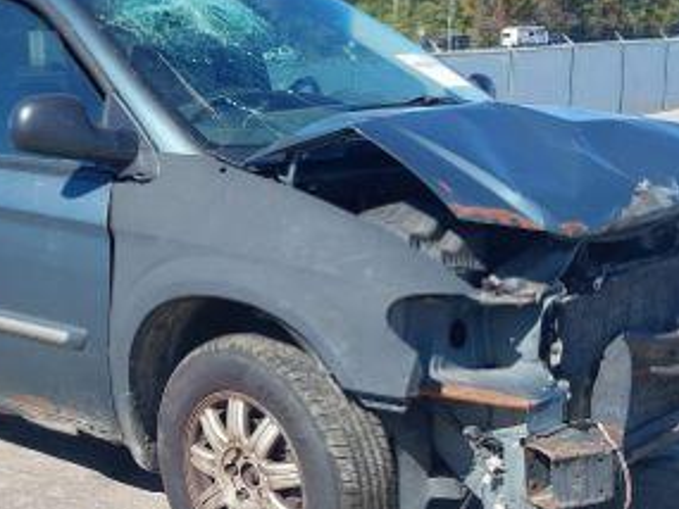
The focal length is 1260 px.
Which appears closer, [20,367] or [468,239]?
[468,239]

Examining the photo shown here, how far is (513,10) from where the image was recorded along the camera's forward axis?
75.5 metres

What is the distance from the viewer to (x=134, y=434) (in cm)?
411

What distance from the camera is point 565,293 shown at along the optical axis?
3.54 m

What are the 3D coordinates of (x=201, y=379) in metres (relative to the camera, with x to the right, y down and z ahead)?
(-0.42, 0.38, 3.78)

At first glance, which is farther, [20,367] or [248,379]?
[20,367]

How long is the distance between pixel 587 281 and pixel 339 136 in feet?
2.69

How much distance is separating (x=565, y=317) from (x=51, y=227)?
1.68 meters

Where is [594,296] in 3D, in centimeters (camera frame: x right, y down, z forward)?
(72, 12, 372)

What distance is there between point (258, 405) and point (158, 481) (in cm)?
135

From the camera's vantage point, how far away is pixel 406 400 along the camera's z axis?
3.40m

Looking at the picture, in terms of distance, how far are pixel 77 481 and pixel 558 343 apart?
2161mm

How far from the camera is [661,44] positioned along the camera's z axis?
27161mm

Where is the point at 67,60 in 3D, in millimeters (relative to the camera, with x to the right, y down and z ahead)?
(-914, -656, 4182)

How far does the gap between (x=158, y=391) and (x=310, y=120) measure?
3.38 feet

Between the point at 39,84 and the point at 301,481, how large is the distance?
1.67m

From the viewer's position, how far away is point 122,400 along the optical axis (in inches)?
160

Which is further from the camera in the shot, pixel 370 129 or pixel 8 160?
pixel 8 160

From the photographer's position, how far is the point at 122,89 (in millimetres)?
3997

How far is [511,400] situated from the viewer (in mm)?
3370

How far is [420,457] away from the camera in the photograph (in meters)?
3.66
